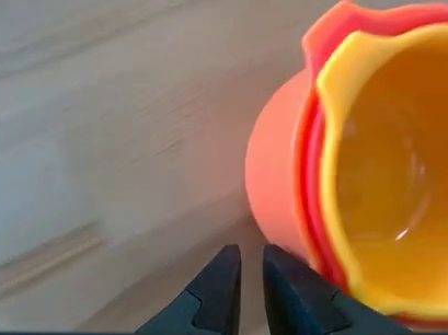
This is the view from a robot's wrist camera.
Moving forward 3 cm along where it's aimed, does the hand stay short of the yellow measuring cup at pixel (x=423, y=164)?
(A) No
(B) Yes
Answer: A
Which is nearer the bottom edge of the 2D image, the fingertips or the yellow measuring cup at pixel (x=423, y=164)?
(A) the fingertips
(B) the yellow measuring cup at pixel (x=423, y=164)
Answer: A
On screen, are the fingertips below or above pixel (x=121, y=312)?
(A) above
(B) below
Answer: A
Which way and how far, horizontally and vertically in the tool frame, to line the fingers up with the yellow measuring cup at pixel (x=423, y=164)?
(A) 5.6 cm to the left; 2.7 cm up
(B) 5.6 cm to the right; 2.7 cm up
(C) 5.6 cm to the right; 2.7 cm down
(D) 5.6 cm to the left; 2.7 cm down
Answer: B
